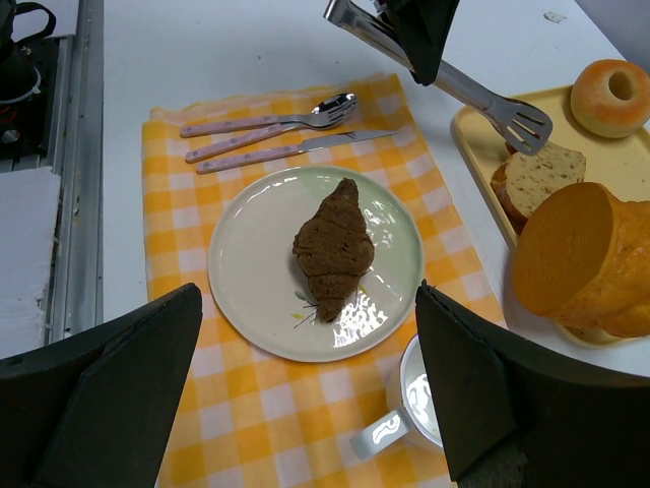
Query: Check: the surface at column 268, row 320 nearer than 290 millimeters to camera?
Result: Nope
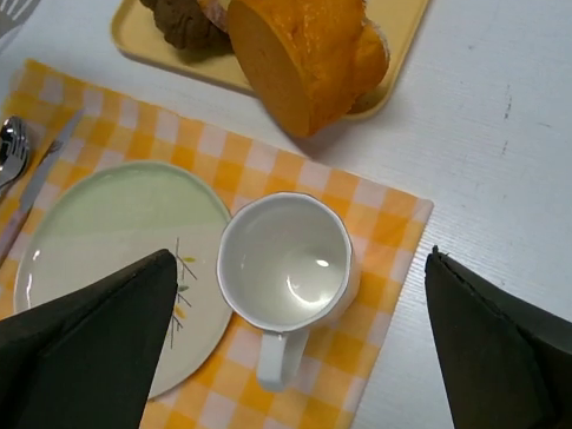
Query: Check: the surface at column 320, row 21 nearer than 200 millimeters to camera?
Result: Nope
